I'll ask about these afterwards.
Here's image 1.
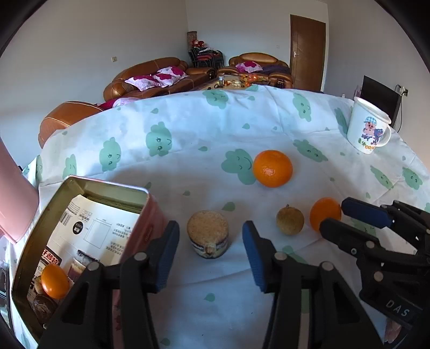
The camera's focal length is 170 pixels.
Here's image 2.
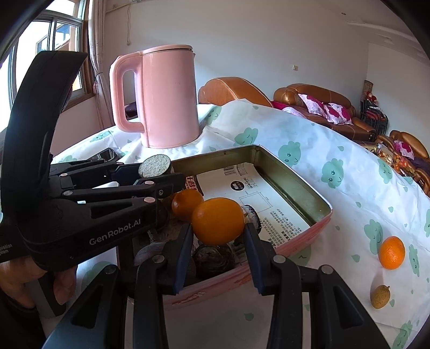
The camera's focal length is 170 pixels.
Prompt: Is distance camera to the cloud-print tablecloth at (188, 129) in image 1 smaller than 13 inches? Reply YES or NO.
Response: YES

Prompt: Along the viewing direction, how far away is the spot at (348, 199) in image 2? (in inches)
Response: 8.1 inches

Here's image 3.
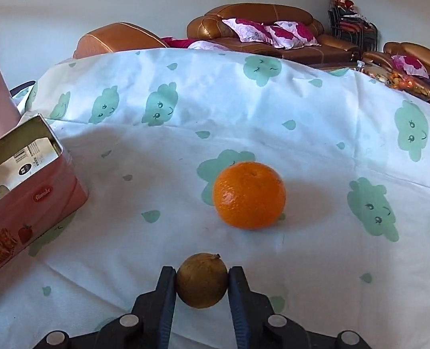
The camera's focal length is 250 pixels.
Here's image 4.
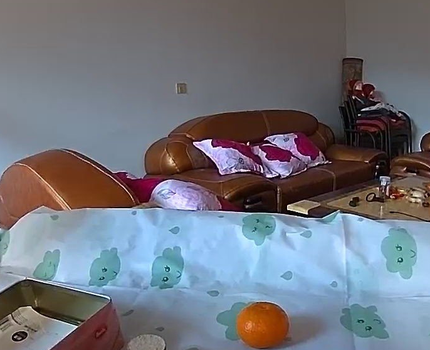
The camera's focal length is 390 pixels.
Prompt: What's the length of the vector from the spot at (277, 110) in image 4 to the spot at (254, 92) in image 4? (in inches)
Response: 10.9 inches

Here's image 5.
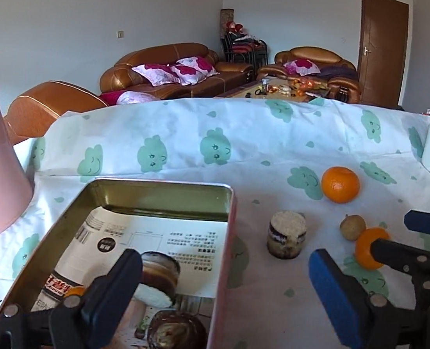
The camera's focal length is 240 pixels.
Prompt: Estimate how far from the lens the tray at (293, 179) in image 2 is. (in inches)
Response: 7.3 inches

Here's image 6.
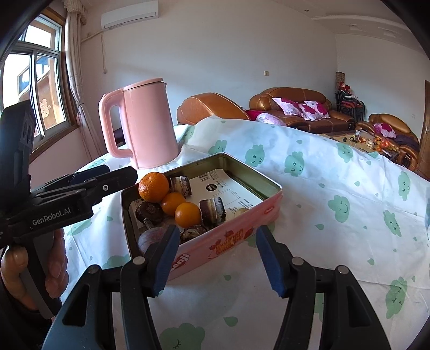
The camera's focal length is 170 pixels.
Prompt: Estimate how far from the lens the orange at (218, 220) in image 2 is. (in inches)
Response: 4.2 inches

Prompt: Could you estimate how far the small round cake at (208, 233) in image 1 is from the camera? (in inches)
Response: 4.7 inches

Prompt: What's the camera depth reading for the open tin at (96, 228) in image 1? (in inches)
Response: 6.0 inches

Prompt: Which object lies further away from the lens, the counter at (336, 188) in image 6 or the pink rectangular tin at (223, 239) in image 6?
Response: the counter

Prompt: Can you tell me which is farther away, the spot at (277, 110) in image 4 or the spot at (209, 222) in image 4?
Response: the spot at (277, 110) in image 4

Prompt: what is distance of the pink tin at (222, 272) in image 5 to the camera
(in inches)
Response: 5.2 inches

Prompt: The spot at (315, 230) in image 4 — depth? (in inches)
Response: 17.6 inches

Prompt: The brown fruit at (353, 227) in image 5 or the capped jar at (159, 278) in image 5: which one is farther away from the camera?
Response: the brown fruit

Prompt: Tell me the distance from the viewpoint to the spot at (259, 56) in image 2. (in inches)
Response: 70.4 inches

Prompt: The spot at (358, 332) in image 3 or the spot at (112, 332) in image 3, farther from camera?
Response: the spot at (358, 332) in image 3

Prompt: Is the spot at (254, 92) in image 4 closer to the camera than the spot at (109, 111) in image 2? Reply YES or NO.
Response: NO

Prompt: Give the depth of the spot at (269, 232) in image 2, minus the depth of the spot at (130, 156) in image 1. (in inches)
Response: -2.7 inches

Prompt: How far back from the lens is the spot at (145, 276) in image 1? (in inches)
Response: 2.5 inches

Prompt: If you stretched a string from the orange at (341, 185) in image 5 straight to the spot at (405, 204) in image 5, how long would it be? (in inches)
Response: 4.3 inches

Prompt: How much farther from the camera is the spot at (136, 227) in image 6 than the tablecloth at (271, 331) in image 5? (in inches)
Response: 3.3 inches

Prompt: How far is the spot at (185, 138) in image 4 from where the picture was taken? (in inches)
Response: 113.4 inches

